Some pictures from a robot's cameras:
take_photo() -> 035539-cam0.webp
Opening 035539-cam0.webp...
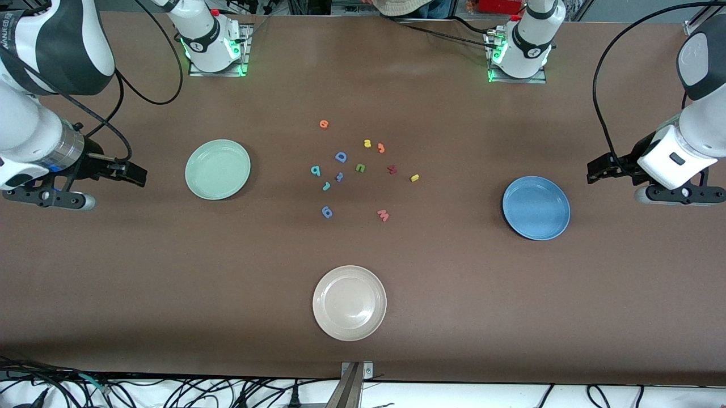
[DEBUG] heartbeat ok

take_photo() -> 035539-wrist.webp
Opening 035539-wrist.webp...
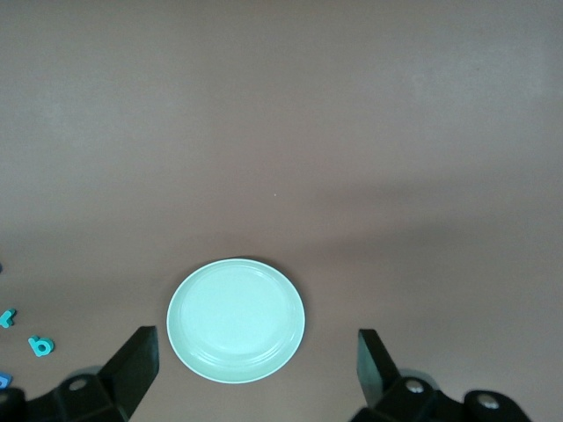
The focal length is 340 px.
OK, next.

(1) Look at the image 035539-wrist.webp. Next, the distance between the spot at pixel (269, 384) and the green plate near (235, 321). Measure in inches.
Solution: 5 inches
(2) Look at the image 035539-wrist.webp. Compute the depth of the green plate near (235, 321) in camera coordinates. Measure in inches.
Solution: 20 inches
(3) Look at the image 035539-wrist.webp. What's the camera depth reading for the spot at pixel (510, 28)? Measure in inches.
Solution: 18 inches
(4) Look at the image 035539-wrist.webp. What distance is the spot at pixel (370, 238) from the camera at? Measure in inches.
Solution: 20 inches
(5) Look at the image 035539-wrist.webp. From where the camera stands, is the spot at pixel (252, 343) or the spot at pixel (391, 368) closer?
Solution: the spot at pixel (391, 368)
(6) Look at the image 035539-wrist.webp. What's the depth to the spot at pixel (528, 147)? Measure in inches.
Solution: 19 inches
